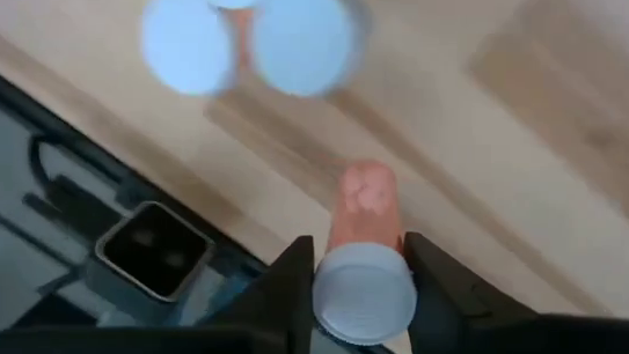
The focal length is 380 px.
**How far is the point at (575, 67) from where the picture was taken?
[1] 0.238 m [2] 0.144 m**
2

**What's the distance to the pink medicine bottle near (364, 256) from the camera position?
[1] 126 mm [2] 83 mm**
2

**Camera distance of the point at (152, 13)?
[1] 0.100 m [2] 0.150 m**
1

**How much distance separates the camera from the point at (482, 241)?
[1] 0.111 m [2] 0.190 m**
2

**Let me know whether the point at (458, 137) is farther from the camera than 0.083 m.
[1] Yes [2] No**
1

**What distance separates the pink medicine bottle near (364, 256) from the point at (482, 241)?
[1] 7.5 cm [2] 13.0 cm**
2

